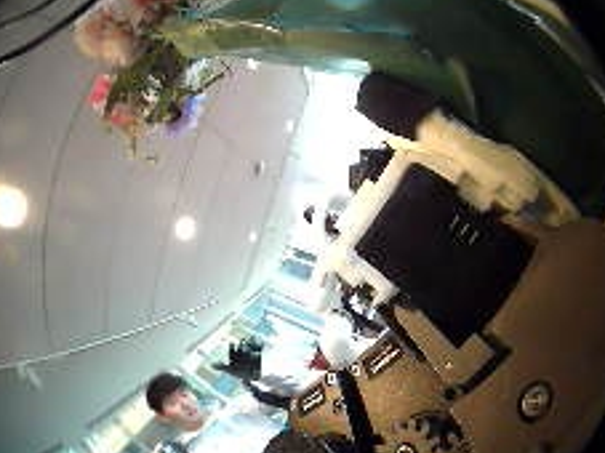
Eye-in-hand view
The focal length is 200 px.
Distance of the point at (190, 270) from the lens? It's 227.4 centimeters away.
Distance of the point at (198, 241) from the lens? It's 228.4 centimeters away.
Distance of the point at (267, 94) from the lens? It's 275.1 centimeters away.
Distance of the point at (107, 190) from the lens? It's 104.5 centimeters away.
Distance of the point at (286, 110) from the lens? It's 337.9 centimeters away.
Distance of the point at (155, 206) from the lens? It's 154.5 centimeters away.
